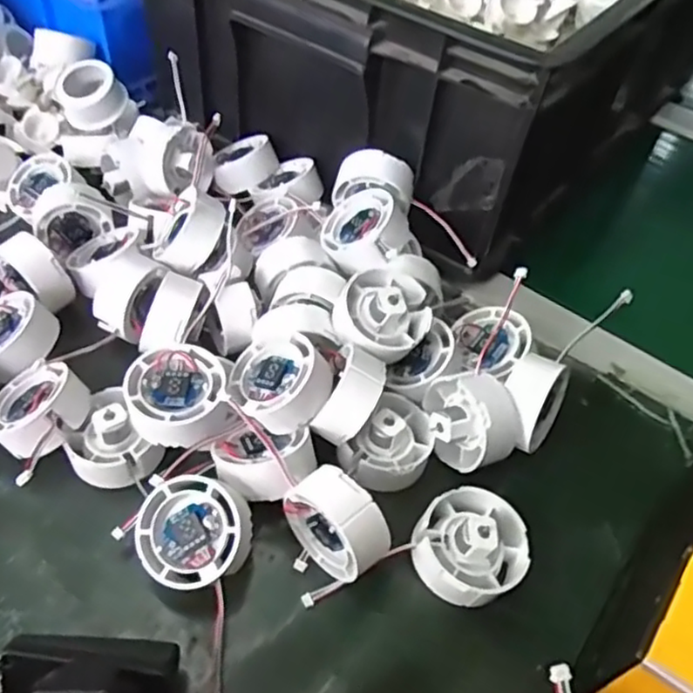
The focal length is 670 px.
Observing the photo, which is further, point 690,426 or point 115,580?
point 690,426

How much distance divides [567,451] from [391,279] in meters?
0.147

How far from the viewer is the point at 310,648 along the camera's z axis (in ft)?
1.060

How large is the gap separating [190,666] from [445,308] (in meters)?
0.265

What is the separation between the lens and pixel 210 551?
32.0cm

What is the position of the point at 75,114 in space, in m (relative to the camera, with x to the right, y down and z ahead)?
(-0.220, -0.188, 0.537)

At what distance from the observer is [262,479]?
0.342 metres

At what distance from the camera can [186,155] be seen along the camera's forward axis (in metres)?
0.501

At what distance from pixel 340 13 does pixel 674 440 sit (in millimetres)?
335

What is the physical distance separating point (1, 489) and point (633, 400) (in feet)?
1.251

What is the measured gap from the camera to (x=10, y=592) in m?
0.323

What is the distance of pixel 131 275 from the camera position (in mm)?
417

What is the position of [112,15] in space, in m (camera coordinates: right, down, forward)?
(-0.194, -0.274, 0.553)

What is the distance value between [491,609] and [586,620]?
1.85 inches

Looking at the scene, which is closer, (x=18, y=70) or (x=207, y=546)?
(x=207, y=546)

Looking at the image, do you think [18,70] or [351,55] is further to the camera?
[18,70]

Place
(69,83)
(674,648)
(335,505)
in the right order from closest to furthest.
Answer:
(674,648)
(335,505)
(69,83)

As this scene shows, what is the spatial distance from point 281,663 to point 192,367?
16.0 centimetres

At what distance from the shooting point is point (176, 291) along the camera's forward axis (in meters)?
0.399

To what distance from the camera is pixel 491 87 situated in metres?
0.398

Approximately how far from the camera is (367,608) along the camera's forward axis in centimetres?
33.7

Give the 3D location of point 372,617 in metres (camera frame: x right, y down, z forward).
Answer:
(0.013, 0.137, 0.335)

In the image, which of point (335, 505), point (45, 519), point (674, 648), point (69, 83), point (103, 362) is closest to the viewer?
point (674, 648)
